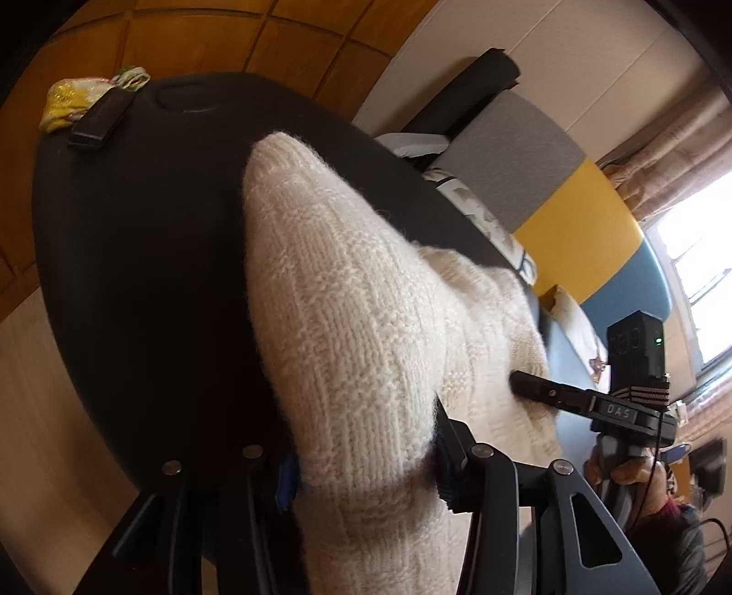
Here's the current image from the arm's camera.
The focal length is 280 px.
Which lies at a shorter distance from the camera: point (341,345) or point (585,359)?
point (341,345)
Range to point (268,259), in cm?
9.9 centimeters
Quick one: depth of the cream knit sweater at pixel (347,330), in cm?
8.6 centimeters
Looking at this photo, what's the depth of point (331,423), in cm?
8.1 centimeters
Camera distance of point (396,479), in cm?
8.0 centimeters
Of point (359,163) and point (405,516), which sits deeper in the scene?
point (359,163)
Could you tell me how far apart the cream knit sweater at pixel (347,330) and point (359,163) really are, in cm?
36.8 centimeters
